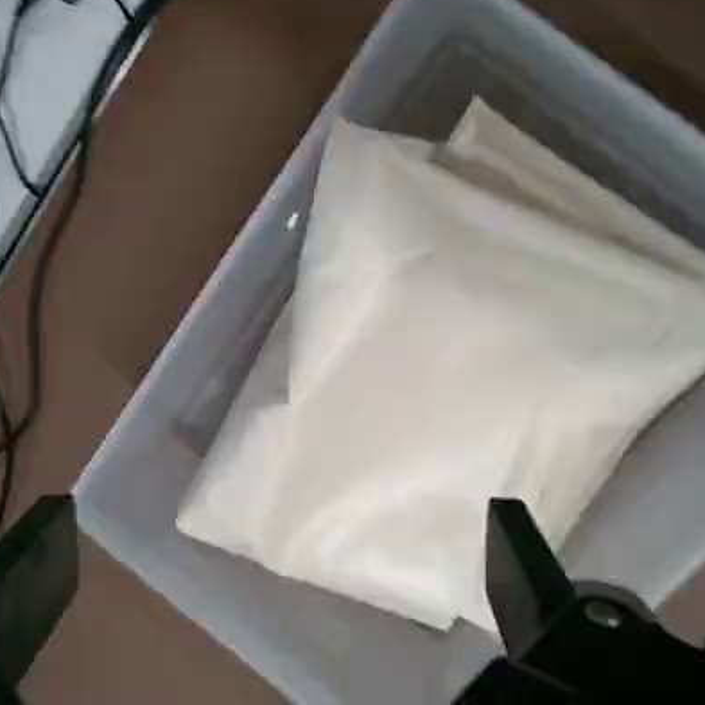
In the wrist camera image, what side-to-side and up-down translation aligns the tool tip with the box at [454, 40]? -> Roughly 73 mm right and 151 mm up.
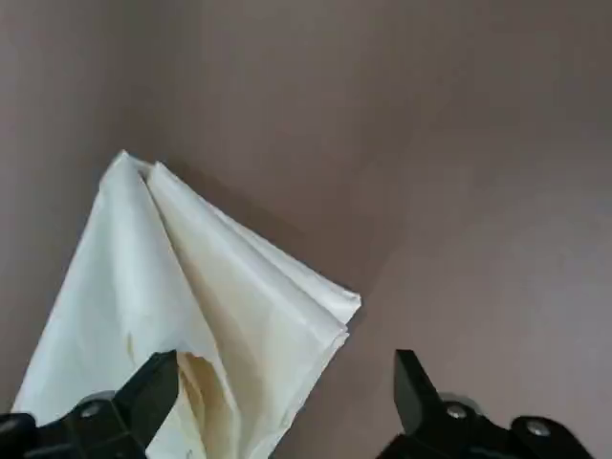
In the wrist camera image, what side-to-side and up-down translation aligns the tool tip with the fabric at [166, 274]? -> Roughly 66 mm left and 25 mm up.
